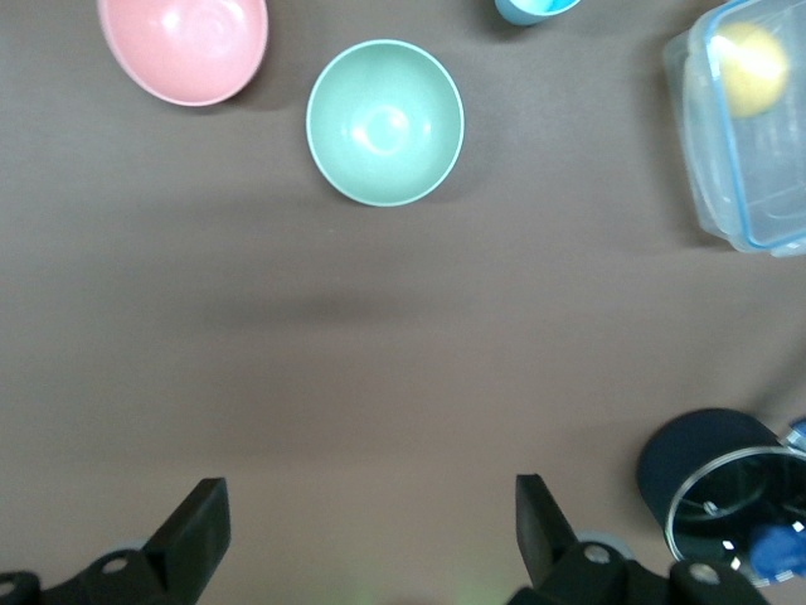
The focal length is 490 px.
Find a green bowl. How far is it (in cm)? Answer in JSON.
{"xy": [384, 122], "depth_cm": 46.2}
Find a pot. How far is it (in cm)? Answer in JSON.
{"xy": [710, 497], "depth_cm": 52.5}
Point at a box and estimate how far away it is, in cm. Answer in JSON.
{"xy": [743, 127], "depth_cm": 43.1}
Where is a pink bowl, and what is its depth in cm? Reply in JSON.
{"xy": [185, 47], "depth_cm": 44.1}
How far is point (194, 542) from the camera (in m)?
0.125
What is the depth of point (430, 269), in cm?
50.8
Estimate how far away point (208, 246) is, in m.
0.505
